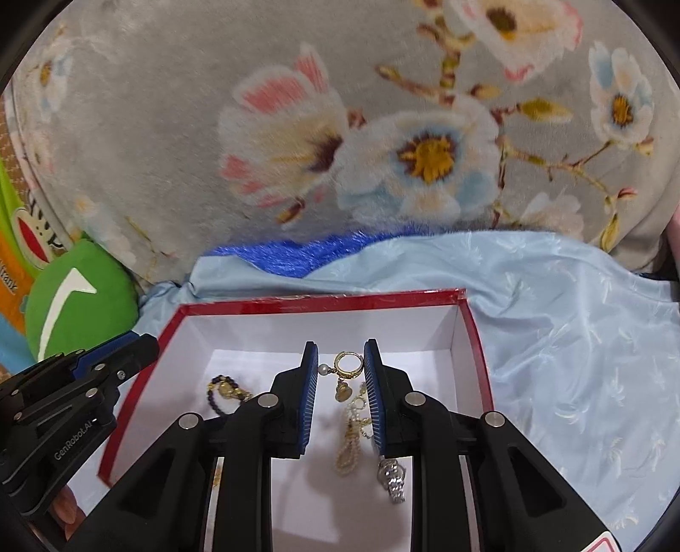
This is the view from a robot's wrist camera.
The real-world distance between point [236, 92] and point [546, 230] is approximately 459 millimeters.
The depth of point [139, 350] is 118 millimeters.
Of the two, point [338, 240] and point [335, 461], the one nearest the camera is point [335, 461].
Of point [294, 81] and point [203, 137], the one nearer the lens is point [294, 81].
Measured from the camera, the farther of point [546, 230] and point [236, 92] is point [546, 230].
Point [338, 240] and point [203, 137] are 235 millimeters apart.
